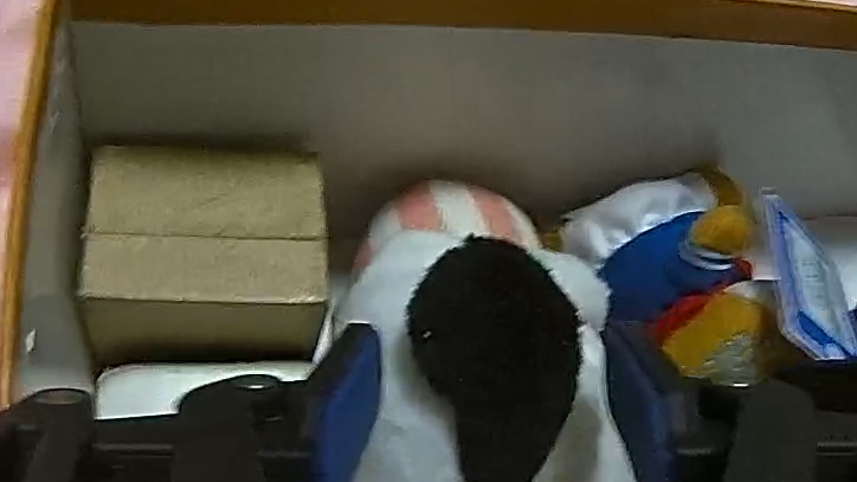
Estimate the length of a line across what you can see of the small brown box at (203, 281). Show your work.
Actual size: about 5.2 cm
Endpoints: (203, 148), (203, 360)
Apparent size = 360 - 148 = 212 px
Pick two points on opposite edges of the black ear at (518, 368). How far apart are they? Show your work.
Actual size: about 2.4 cm
Endpoints: (445, 399), (580, 344)
Apparent size = sqrt((580 - 445)^2 + (399 - 344)^2) = 146 px
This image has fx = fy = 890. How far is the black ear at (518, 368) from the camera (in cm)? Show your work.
Depth = focal length * actual size / apparent size = 890 * 2.4 / 146 = 14.6 cm
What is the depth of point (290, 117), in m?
0.213
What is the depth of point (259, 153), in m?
0.214
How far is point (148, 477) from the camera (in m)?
0.086
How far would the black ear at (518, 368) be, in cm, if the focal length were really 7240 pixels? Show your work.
Depth = focal length * actual size / apparent size = 7240 * 2.4 / 146 = 119.0 cm
